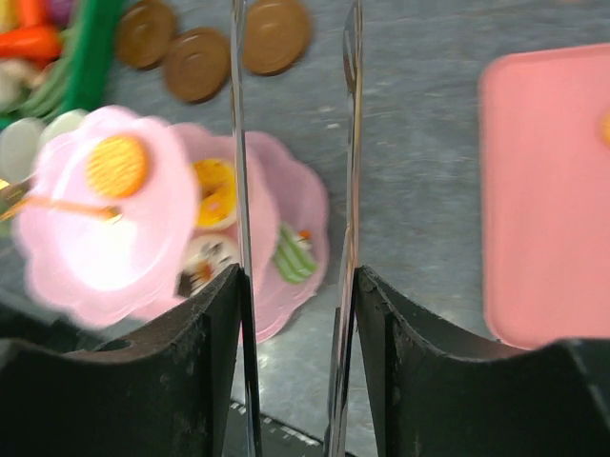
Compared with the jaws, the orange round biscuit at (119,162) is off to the left.
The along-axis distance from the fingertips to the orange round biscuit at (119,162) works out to 12.6 centimetres.
